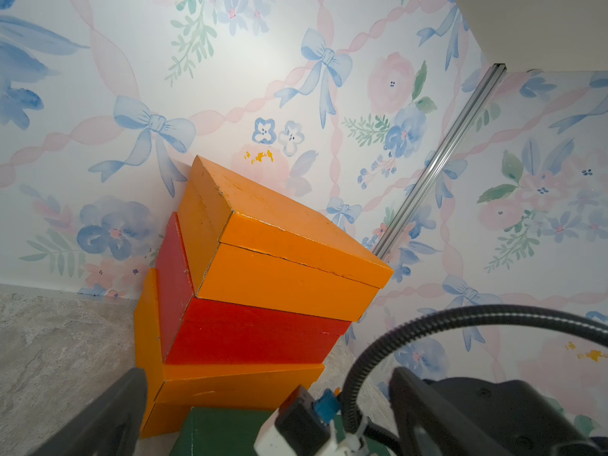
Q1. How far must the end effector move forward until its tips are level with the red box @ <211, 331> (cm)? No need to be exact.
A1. about 20 cm

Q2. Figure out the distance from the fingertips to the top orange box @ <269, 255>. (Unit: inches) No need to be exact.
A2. about 9 in

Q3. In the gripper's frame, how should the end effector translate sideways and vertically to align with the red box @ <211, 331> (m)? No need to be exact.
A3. left 0.08 m / down 0.19 m

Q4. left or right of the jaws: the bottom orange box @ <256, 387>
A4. left

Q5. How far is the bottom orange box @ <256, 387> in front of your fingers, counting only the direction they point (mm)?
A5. about 222 mm

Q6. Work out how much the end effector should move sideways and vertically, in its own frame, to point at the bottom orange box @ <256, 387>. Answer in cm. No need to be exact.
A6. left 2 cm / down 34 cm

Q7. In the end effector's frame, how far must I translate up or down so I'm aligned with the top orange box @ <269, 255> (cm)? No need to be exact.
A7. down 8 cm

